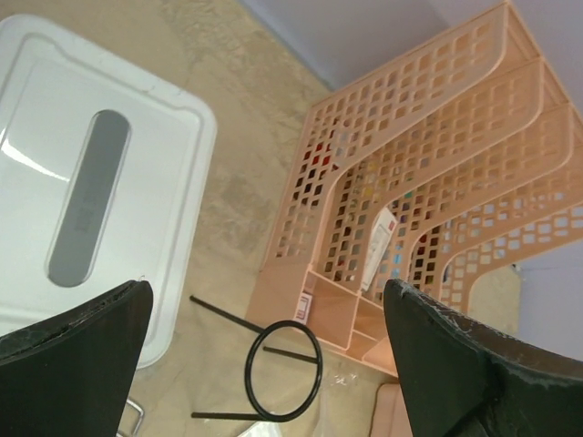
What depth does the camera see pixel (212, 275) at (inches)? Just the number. 17.0
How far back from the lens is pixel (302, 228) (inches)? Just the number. 17.5
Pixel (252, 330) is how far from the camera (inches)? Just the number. 17.4
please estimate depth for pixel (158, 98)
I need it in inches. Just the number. 16.0
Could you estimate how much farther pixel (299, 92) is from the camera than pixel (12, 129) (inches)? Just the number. 9.4
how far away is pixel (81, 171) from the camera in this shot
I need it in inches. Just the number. 13.8
